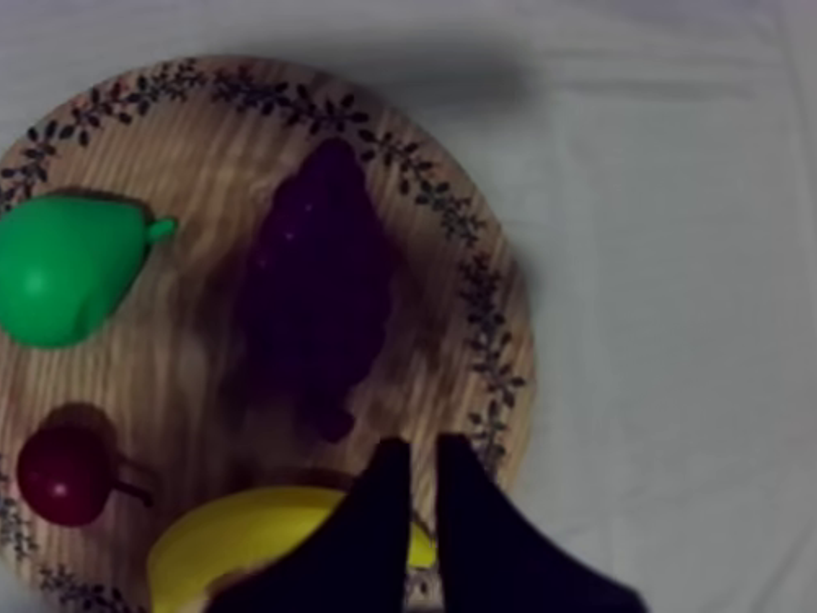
farther from lens, the pear or the banana: the banana
the grapes actual length: 12.1 cm
the board depth estimate: 27.7 cm
Distance (the grapes at (315, 277), the small red fruit at (61, 475)): 14.1 cm
